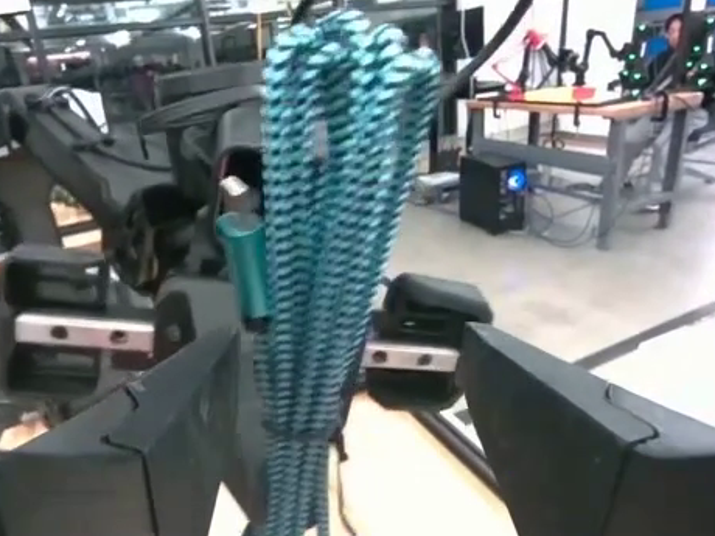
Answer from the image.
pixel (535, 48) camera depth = 3.39 metres.
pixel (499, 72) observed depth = 3.54 metres.
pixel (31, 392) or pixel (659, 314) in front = Pixel (31, 392).
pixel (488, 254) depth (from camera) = 3.17 metres.
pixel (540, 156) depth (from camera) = 3.27 metres.
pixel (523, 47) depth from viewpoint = 3.43 metres.
